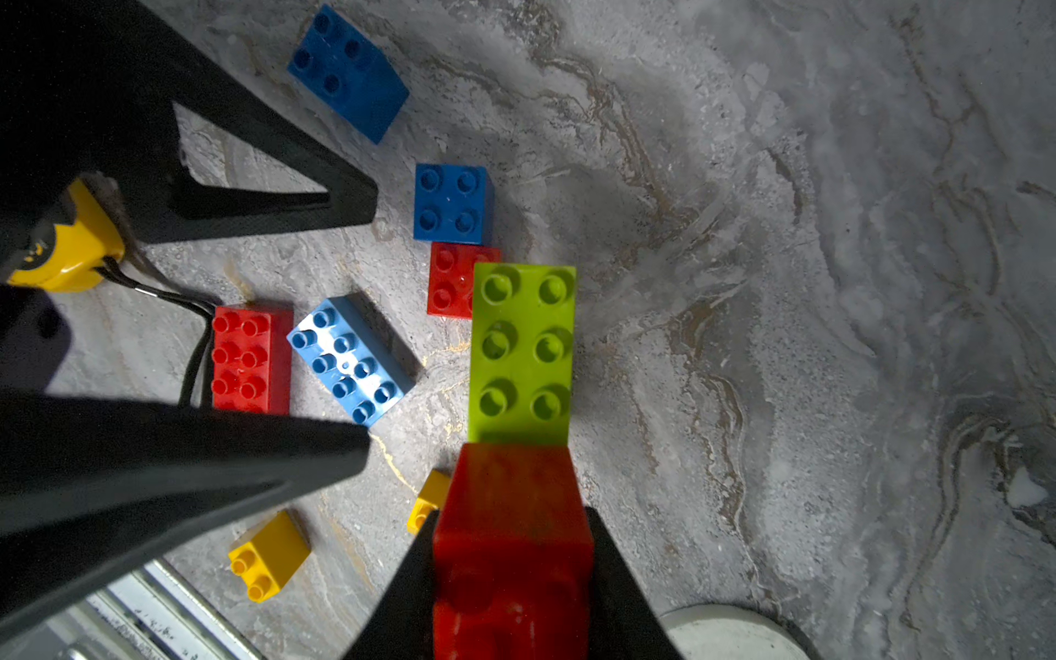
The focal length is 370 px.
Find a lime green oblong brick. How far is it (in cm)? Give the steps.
Position in the image: (522, 296)
Endpoints: (471, 352), (571, 357)
Span in pixels = √((571 - 471)² + (357 - 352)²) = 100 px
Real span ≈ 3.0 cm
Depth = focal length · real span / span in pixels = 370 · 3.0 / 100 = 11.1 cm
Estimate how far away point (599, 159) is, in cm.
19.5
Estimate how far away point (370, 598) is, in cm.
23.4
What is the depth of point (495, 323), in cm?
11.3
